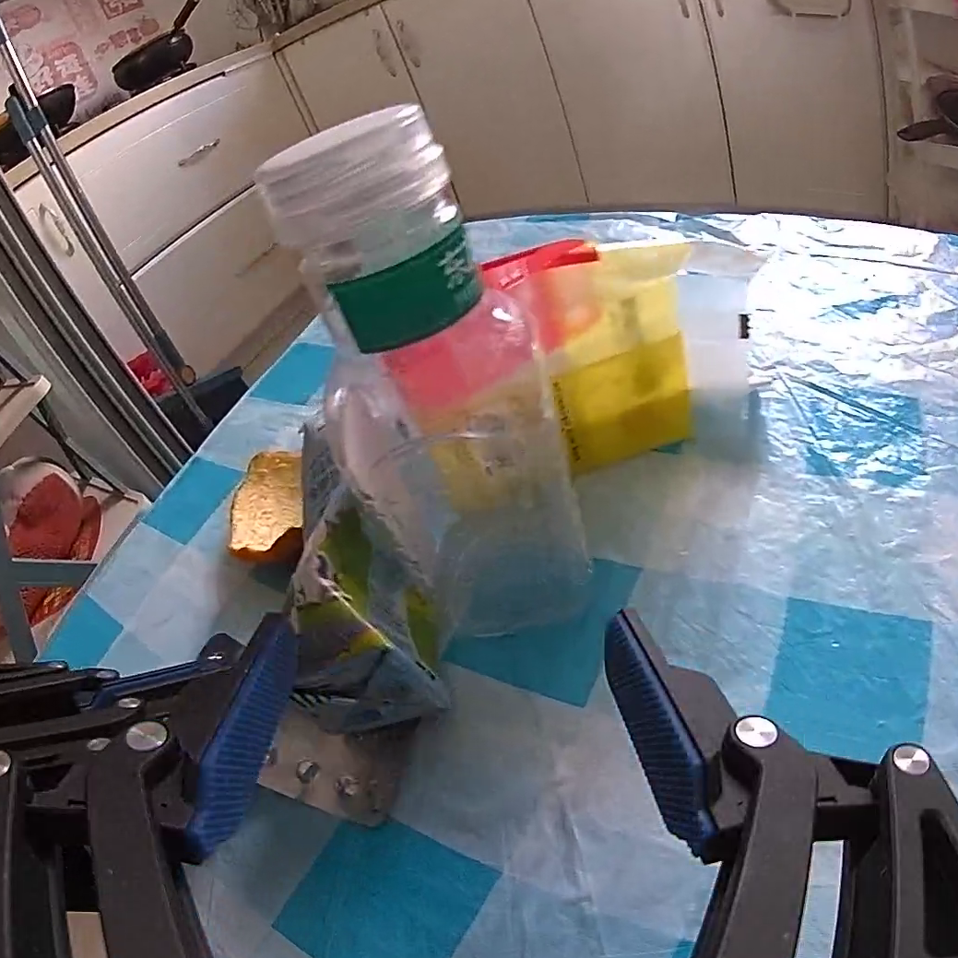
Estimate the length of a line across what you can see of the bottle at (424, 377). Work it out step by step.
True size ≈ 5.6 cm
Edge pixels: (325, 405), (535, 347)
Size in the image = √((535 − 325)² + (405 − 347)²) = 218 px
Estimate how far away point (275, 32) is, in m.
1.45
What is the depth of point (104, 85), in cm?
120.3
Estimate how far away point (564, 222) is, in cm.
39.8
